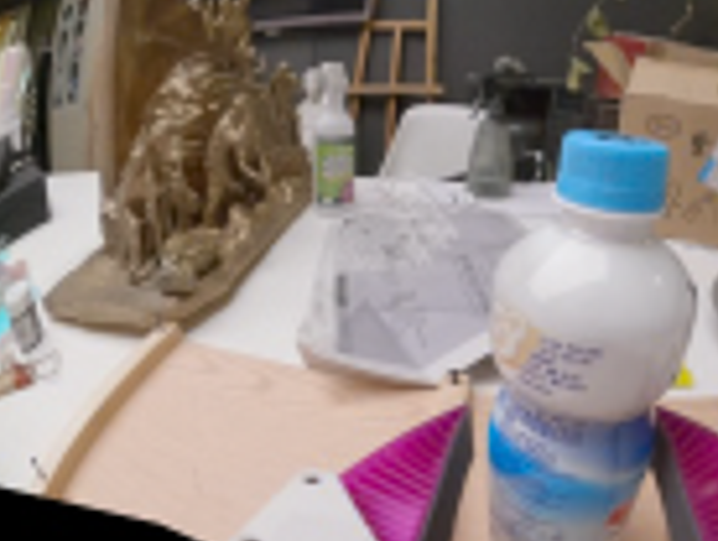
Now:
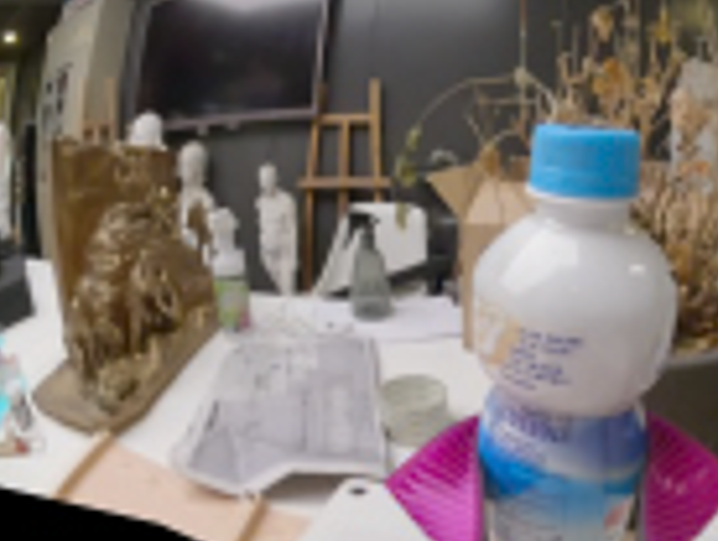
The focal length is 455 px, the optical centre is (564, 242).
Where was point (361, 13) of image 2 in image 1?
out of view
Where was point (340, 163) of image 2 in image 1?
[391, 70]
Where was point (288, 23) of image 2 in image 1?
out of view
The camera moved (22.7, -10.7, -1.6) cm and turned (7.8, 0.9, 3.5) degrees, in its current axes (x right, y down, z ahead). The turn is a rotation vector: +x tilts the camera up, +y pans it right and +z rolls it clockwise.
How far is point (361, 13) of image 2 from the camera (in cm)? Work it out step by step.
Same point in image 1: out of view, so can't triangulate
Estimated depth ≈ 207.1 cm
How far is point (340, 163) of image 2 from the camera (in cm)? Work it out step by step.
Same point in image 1: (391, 70)
Lens distortion: too large to triangulate
Estimated depth ≈ 219.7 cm
